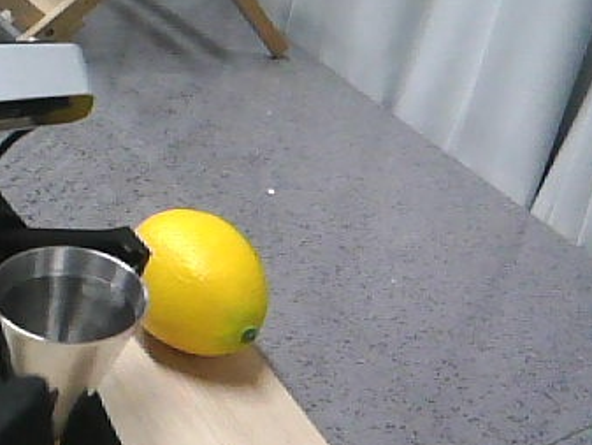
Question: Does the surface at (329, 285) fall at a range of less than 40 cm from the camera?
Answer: No

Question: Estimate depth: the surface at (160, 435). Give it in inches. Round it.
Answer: 15

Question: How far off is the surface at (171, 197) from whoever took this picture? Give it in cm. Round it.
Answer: 61

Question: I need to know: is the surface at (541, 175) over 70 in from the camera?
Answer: No

